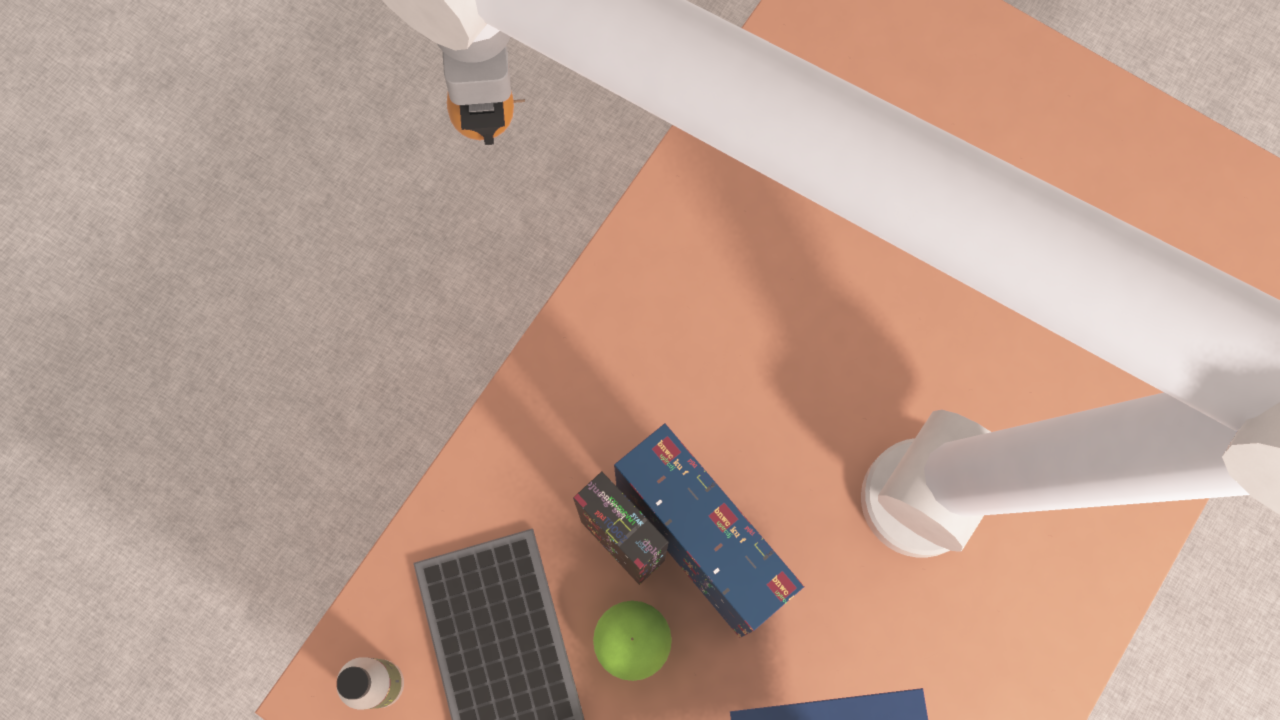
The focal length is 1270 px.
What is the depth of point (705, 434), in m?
1.387
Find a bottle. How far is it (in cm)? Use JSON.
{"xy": [369, 683], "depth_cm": 119.5}
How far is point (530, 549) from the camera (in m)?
1.341
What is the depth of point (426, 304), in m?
2.067
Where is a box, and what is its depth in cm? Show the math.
Pixel: (706, 532)
Edge pixels: (635, 448), (772, 613)
Size in pixels = sqrt((772 - 635)**2 + (613 - 448)**2) = 214 px
True size ~ 20.0 cm
Depth = focal length * true size / size in pixels = 1270 * 20.0 / 214 = 118.7 cm
